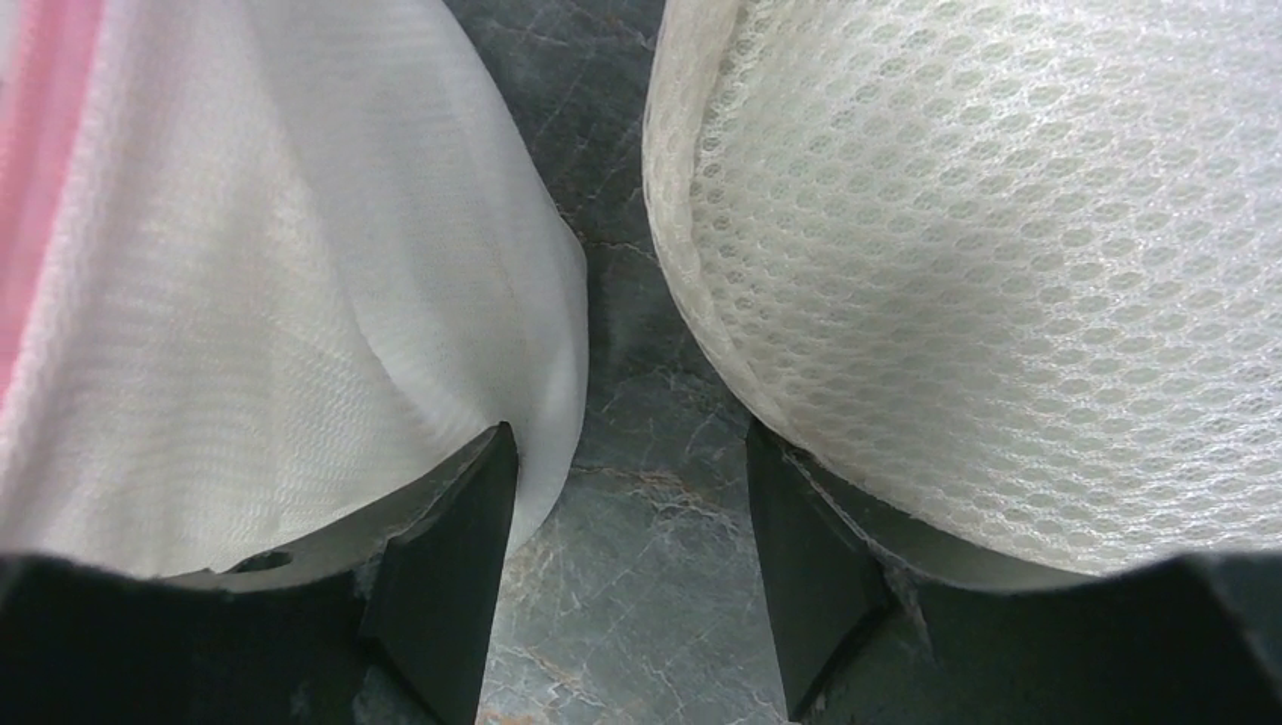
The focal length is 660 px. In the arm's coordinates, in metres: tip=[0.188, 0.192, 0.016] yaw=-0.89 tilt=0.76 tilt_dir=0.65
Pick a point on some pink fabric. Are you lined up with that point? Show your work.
Pink fabric: pixel (46, 89)
Spot straight below the gripper: (630, 431)
Offset right in the picture ≈ -0.117 m
Offset up in the picture ≈ 0.074 m
Picture right, in the arm's axes = (cos(yaw), sin(yaw)) = (cos(-0.89), sin(-0.89)) = (0.629, -0.777)
Picture up, in the arm's axes = (-sin(yaw), cos(yaw)) = (0.777, 0.629)
Move = offset right × picture right + offset up × picture up = -0.117 × (0.629, -0.777) + 0.074 × (0.777, 0.629) = (-0.016, 0.137) m
Target = tip + move = (0.188, 0.192) + (-0.016, 0.137) = (0.172, 0.329) m
Length of the move = √((-0.016)² + 0.137²) = 0.138 m
Lined up (within 0.02 m)? 0.138 ≥ 0.02, so no
